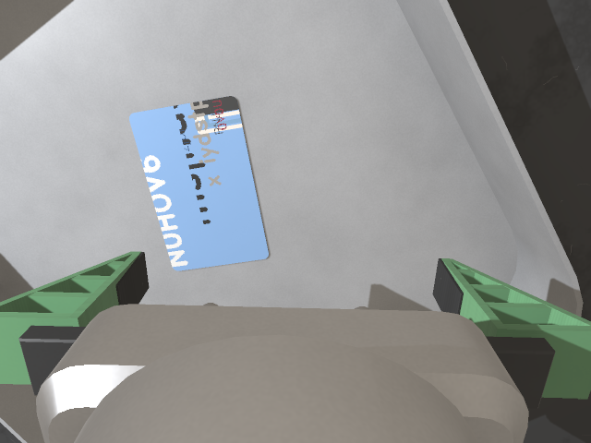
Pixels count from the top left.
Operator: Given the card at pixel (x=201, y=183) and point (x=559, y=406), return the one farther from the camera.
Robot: Point (x=559, y=406).
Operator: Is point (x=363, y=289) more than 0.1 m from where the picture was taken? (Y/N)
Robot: Y.
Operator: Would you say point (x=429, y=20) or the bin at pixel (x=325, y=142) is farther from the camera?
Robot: The bin at pixel (x=325, y=142).
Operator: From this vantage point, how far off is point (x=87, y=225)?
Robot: Around 0.231 m.
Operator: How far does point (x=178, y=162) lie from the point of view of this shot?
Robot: Around 0.216 m.
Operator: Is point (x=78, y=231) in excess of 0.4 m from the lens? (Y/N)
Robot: N.
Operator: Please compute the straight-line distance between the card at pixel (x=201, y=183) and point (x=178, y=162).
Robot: Around 0.015 m.
